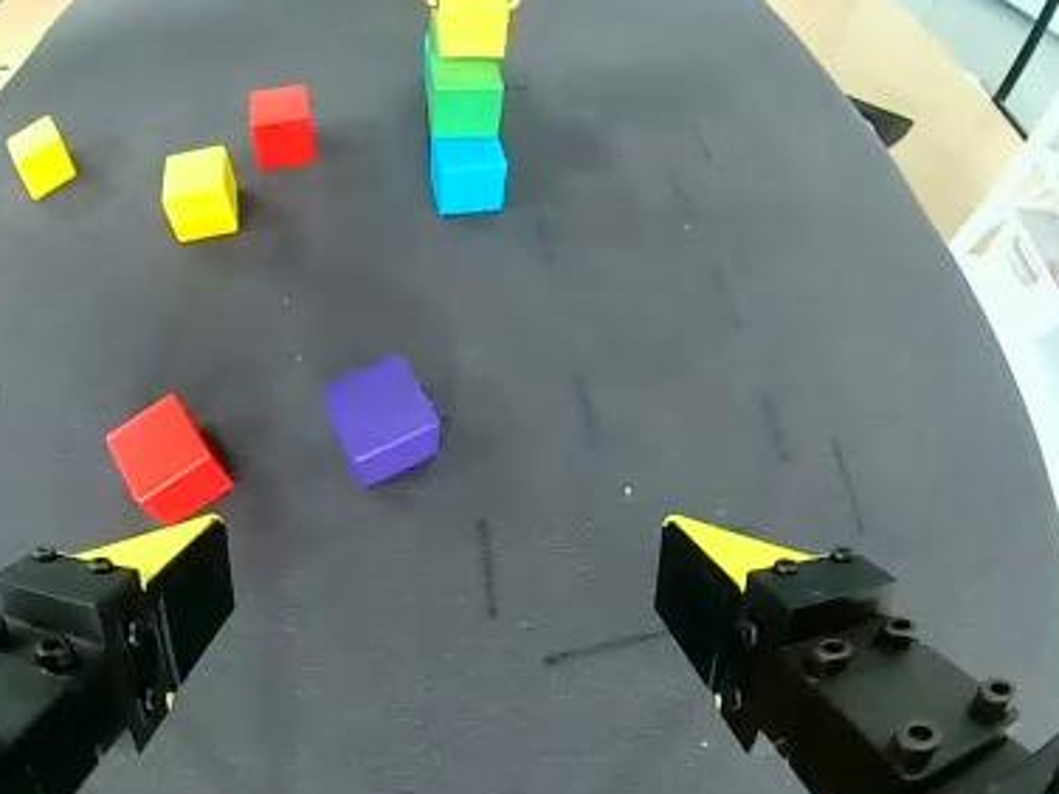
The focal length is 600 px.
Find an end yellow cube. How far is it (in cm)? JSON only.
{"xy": [477, 1], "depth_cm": 23.4}
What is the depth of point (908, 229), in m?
0.307
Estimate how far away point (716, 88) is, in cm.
36.9
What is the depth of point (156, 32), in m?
0.374
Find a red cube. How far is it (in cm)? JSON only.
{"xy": [170, 465], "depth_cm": 17.1}
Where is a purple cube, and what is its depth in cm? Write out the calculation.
Pixel: (387, 423)
Edge pixels: (360, 369), (407, 468)
Size in pixels = sqrt((407 - 360)**2 + (468 - 369)**2) = 110 px
Real size ~ 3.7 cm
Depth = focal length * real size / size in pixels = 600 * 3.7 / 110 = 20.2 cm
